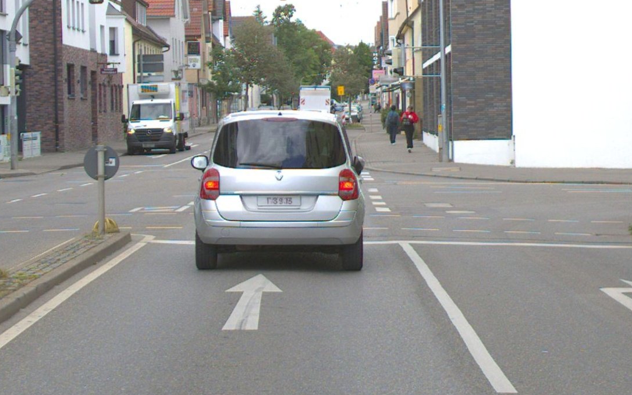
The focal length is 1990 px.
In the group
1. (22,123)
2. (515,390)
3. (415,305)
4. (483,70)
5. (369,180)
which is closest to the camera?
(515,390)

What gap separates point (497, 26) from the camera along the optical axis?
58479 millimetres

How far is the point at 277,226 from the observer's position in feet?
61.0

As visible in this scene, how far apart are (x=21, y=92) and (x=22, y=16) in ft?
9.38

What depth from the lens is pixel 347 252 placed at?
63.3ft

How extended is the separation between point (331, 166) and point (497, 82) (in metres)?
40.3

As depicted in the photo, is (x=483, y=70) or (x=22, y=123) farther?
(x=22, y=123)

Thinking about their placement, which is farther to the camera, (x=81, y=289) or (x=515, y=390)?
(x=81, y=289)

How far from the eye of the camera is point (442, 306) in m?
15.8

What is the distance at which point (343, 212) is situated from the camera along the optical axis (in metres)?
18.7

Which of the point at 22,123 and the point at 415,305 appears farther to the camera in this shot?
the point at 22,123

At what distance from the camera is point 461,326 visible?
14.1m

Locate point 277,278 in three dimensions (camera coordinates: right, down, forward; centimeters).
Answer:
(-36, 74, 1834)

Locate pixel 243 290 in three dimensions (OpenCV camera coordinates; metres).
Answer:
(-0.61, 0.78, 16.96)

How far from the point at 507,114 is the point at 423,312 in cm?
4369

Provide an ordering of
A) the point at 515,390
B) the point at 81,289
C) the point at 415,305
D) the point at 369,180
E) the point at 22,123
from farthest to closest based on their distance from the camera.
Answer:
the point at 22,123 → the point at 369,180 → the point at 81,289 → the point at 415,305 → the point at 515,390

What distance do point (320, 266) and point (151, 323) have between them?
18.0 ft

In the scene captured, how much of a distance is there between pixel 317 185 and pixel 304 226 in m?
0.40

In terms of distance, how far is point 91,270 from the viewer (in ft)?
61.3

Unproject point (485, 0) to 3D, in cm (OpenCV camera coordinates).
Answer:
(497, -574, 5841)

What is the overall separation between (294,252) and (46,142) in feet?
177

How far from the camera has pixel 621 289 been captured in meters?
17.6

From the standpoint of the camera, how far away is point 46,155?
70983 mm
